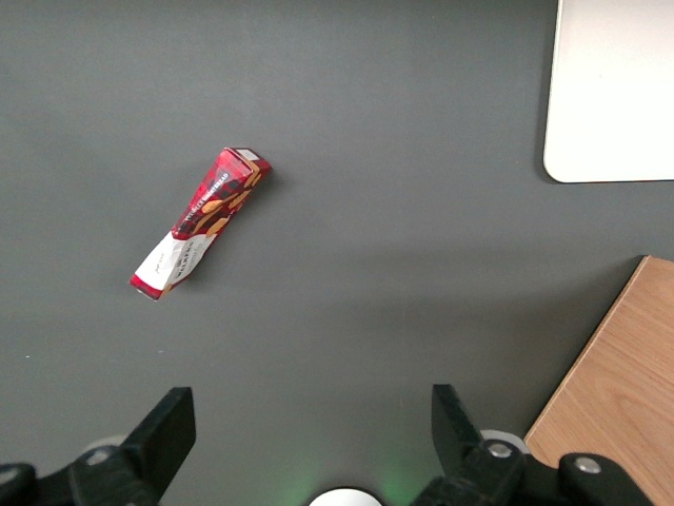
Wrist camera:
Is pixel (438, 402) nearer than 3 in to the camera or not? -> No
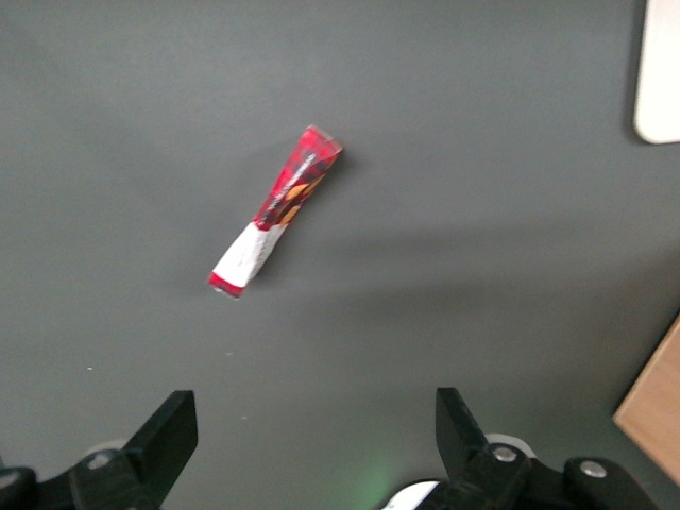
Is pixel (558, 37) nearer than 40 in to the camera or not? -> Yes
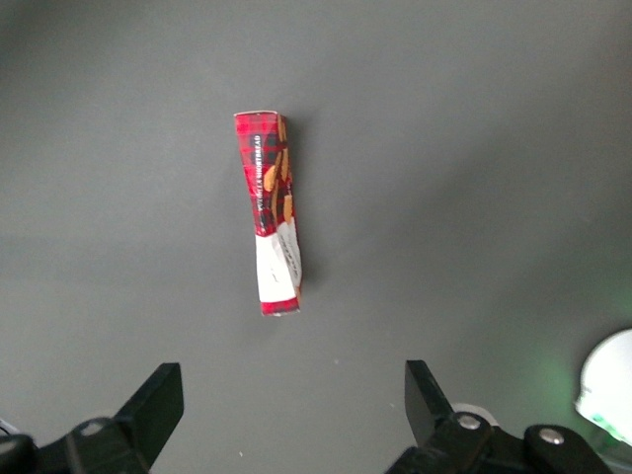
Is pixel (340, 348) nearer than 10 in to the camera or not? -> No
